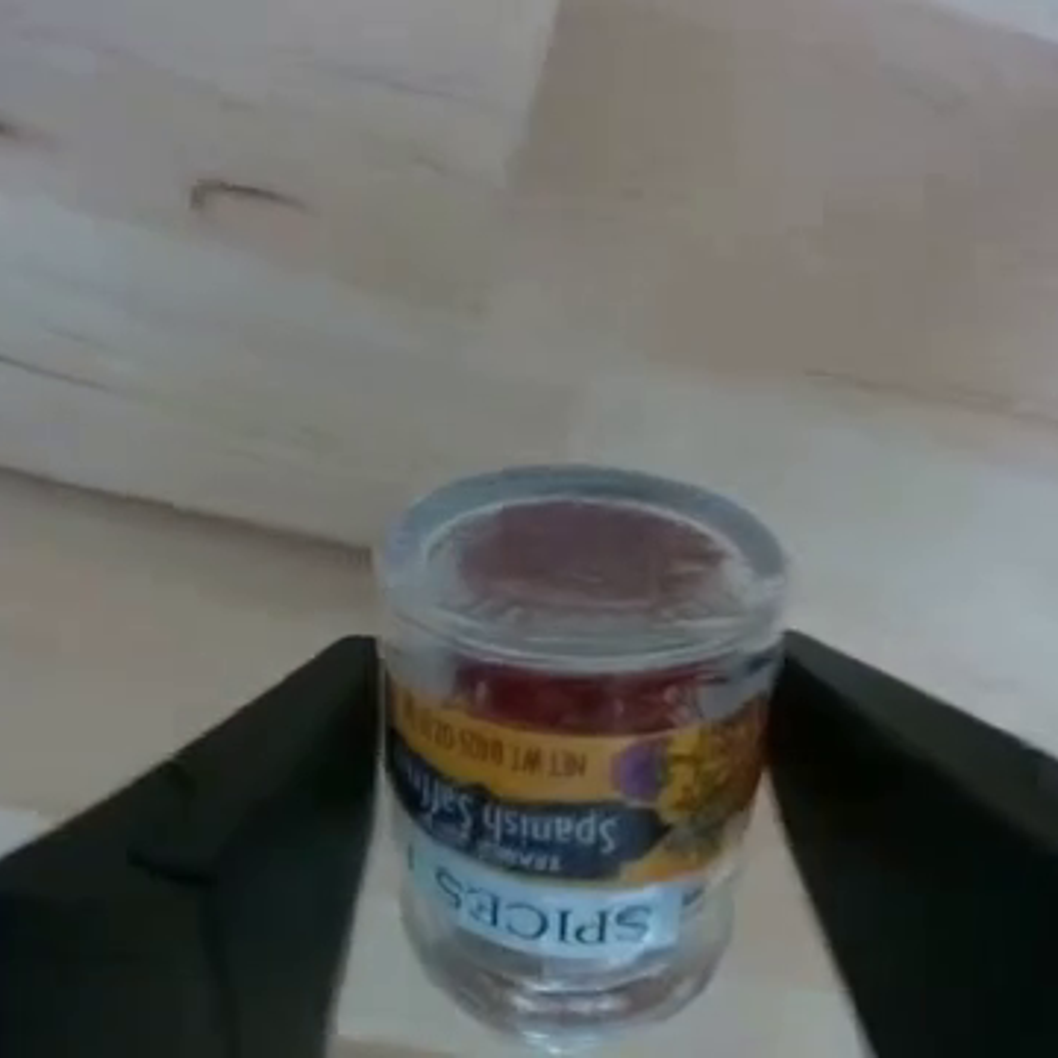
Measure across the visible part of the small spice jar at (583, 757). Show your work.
Actual size ≈ 3.7 cm
Edges: (382, 763), (761, 752)
Apparent size = √((761 − 382)² + (763 − 752)²) = 379 px
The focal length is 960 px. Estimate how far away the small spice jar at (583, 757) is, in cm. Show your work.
Distance from the camera = focal length × actual size / apparent size = 960 × 3.7 / 379 = 9.4 cm
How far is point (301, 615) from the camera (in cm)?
12.8
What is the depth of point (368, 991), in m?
0.156
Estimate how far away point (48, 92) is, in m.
0.104
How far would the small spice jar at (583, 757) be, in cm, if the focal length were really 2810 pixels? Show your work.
Distance from the camera = focal length × actual size / apparent size = 2810 × 3.7 / 379 = 27.4 cm
